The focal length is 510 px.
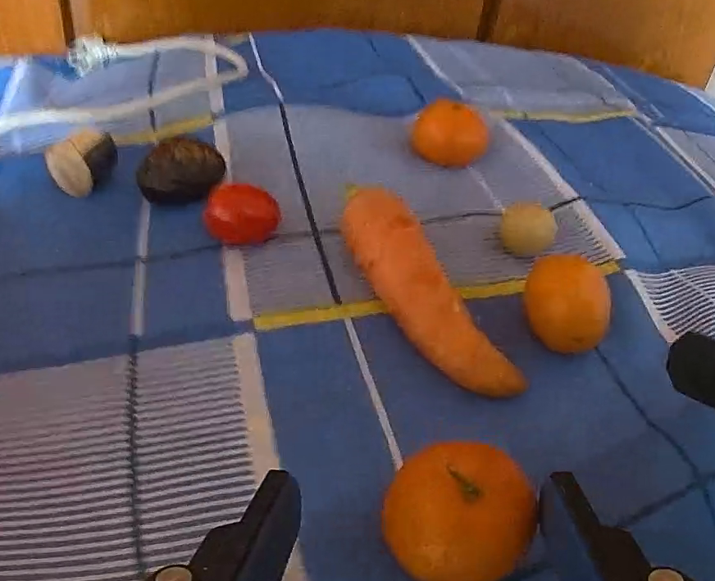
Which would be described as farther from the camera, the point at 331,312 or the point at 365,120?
the point at 365,120

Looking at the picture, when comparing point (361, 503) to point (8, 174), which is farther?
point (8, 174)

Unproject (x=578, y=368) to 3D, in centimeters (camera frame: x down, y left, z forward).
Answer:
(2.8, -8.3, 17.5)

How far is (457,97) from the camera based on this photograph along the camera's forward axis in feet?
1.07

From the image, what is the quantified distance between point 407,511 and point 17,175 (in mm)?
263

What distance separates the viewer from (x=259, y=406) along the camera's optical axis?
0.510 feet

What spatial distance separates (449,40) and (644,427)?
15.42 inches

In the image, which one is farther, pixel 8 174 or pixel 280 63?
pixel 280 63

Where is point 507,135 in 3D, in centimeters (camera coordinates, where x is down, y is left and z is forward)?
(-9.7, -8.9, 29.2)

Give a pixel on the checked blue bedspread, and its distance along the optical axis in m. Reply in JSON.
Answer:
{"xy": [94, 474], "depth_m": 0.132}

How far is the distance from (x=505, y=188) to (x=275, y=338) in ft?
0.50

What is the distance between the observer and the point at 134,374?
6.32 inches

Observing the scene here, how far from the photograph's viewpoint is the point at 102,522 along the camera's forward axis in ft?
0.40

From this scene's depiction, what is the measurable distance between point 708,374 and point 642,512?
0.163 feet

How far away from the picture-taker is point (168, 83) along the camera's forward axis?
0.29 m

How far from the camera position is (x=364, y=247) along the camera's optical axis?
0.617 ft

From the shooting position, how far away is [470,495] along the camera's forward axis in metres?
0.10

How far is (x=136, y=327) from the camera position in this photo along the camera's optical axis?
175 millimetres
